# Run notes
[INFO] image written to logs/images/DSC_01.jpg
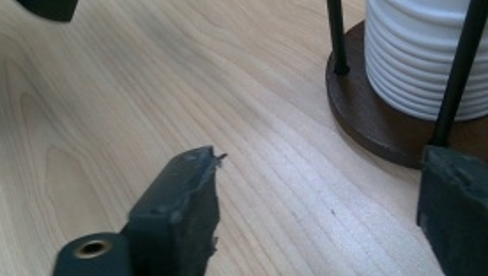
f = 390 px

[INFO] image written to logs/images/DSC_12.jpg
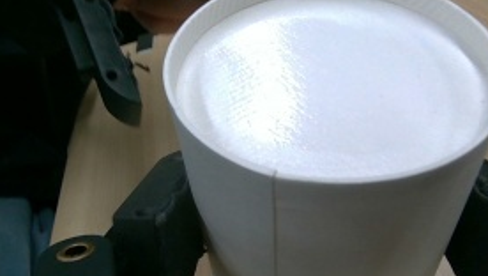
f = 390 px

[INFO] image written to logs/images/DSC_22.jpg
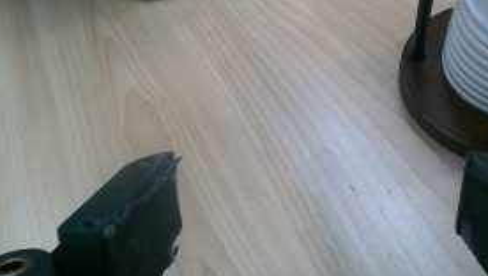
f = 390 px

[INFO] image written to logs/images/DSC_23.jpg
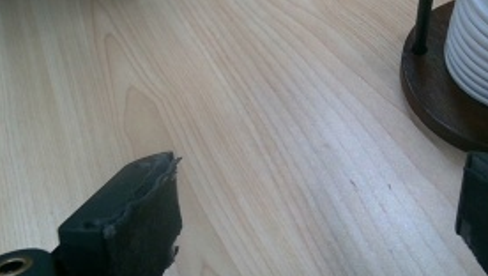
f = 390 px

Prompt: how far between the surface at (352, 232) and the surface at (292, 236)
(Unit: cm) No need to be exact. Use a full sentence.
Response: From the surface at (352, 232) to the surface at (292, 236) it is 3 centimeters.

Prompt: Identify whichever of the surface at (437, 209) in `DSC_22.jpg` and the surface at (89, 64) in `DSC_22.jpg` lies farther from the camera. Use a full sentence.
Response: Of the surface at (437, 209) in `DSC_22.jpg` and the surface at (89, 64) in `DSC_22.jpg`, the more remote from the camera is the surface at (89, 64) in `DSC_22.jpg`.

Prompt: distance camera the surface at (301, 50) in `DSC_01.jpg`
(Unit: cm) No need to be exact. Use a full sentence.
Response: Along the camera's viewing axis, the surface at (301, 50) in `DSC_01.jpg` is 24 centimeters out.

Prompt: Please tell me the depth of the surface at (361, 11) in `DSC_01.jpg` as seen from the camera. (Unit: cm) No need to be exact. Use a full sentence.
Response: In camera coordinates, the surface at (361, 11) in `DSC_01.jpg` has a depth of 24 centimeters.

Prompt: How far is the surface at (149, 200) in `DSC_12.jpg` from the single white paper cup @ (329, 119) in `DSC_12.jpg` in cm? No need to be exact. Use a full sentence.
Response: distance from the surface at (149, 200) in `DSC_12.jpg` to the single white paper cup @ (329, 119) in `DSC_12.jpg` is roughly 4 centimeters

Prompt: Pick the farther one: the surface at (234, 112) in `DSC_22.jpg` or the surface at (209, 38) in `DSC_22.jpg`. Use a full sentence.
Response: Between the surface at (234, 112) in `DSC_22.jpg` and the surface at (209, 38) in `DSC_22.jpg`, the greater distance from the camera belongs to the surface at (209, 38) in `DSC_22.jpg`.

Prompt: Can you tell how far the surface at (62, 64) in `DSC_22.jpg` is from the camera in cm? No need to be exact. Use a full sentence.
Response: The surface at (62, 64) in `DSC_22.jpg` has a depth from the camera of 28 centimeters.

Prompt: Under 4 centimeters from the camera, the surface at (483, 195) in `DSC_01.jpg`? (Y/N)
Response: N

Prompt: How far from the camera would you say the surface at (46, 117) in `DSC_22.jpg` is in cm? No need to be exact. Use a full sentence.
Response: The camera is separated from the surface at (46, 117) in `DSC_22.jpg` by 26 centimeters.

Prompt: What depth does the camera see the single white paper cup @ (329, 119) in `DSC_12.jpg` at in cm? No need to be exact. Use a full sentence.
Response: The single white paper cup @ (329, 119) in `DSC_12.jpg` is at a depth of 6 centimeters.

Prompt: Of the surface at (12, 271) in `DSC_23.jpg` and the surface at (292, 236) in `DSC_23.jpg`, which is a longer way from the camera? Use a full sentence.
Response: Depth comparison of the surface at (12, 271) in `DSC_23.jpg` and the surface at (292, 236) in `DSC_23.jpg`: the farther is the surface at (292, 236) in `DSC_23.jpg`.

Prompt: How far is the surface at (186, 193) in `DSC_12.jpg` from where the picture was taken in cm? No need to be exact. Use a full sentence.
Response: The z-distance from the camera to the surface at (186, 193) in `DSC_12.jpg` is 8 centimeters.

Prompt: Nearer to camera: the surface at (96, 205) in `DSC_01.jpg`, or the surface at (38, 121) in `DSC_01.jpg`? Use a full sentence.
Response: Comparing how far the surface at (96, 205) in `DSC_01.jpg` and the surface at (38, 121) in `DSC_01.jpg` are from the camera, the nearer is the surface at (96, 205) in `DSC_01.jpg`.

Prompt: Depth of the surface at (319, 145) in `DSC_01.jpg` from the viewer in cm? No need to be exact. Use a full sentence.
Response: The camera is separated from the surface at (319, 145) in `DSC_01.jpg` by 19 centimeters.

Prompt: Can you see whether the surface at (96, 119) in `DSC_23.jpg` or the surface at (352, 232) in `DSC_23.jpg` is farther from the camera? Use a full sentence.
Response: Of the two, the surface at (96, 119) in `DSC_23.jpg` and the surface at (352, 232) in `DSC_23.jpg`, the farther is the surface at (96, 119) in `DSC_23.jpg`.

